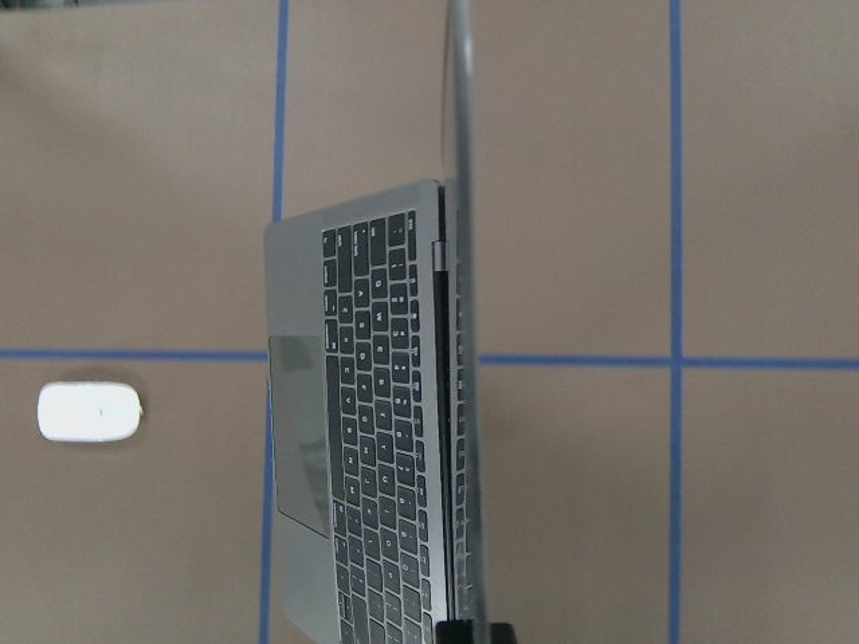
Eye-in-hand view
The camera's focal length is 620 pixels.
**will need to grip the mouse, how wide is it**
Around 6.5 cm.

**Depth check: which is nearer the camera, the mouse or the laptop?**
The laptop.

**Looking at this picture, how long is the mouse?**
Around 12.1 cm.

